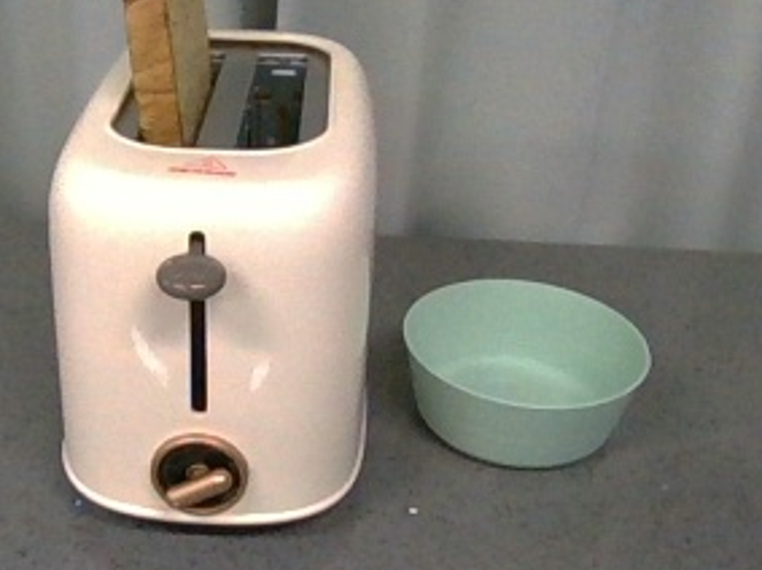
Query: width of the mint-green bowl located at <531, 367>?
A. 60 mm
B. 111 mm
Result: B
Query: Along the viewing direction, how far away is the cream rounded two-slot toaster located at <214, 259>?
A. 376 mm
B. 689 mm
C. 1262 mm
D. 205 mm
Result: A
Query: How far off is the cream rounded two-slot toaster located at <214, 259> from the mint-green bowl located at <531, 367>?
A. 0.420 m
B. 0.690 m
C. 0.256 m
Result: C
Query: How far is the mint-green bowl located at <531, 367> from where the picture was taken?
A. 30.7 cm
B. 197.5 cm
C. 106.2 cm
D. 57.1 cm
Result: D
